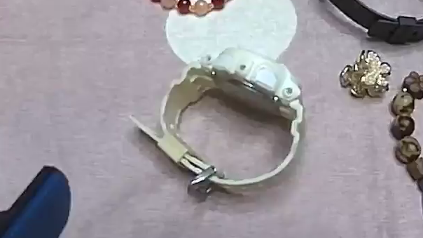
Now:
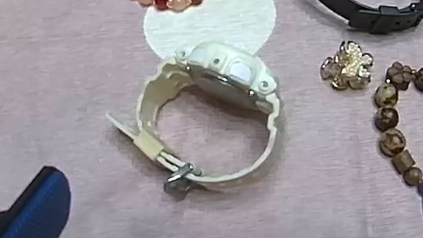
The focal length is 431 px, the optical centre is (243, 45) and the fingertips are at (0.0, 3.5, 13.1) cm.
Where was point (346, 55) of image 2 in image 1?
[365, 64]
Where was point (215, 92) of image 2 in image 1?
[238, 97]
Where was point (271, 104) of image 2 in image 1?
[294, 110]
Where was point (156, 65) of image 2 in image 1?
[180, 68]
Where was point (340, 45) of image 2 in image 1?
[360, 54]
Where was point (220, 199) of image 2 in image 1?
[241, 202]
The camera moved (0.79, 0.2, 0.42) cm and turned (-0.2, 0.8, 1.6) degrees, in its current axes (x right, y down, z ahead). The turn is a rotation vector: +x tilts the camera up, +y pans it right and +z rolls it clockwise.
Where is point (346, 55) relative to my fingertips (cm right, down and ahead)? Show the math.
In image 1: (365, 64)
Lens distortion: too large to triangulate
Estimated depth: about 20.2 cm
Right of the camera = (x - centre x) * depth / focal length = (346 - 243) * 20.2 / 431 = 4.8 cm
Down from the camera = (y - centre y) * depth / focal length = (55 - 45) * 20.2 / 431 = 0.5 cm
Offset = (right, down, depth) - fingertips = (4.8, 0.5, 20.2) - (0.0, 3.5, 13.1) = (4.8, -3.0, 7.1) cm
Would closing now pinch that exact spot? no
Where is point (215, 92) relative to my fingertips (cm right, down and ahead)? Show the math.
In image 1: (238, 97)
Lens distortion: small
Corrected for the turn = (238, 97) rotated by (0.2, -0.8, -1.6) degrees = (233, 96)
Disparity in x = 233 - 215 = 18 px
Pixels from centre = 233 - 243 = -10 px
Depth = (focal length * move right - pixels from centre * move ahead) / disparity = (431 * 0.79 - (-10) * 0.42) / 18 = (340.49 - (-4.2)) / 18 = 344.69 / 18 = 19.1 cm
Right of the camera = (x - centre x) * depth / focal length = (215 - 243) * 19.1 / 431 = -1.2 cm
Down from the camera = (y - centre y) * depth / focal length = (92 - 45) * 19.1 / 431 = 2.1 cm
Offset = (right, down, depth) - fingertips = (-1.2, 2.1, 19.1) - (0.0, 3.5, 13.1) = (-1.2, -1.4, 6.0) cm
Would closing now pinch that exact spot? no
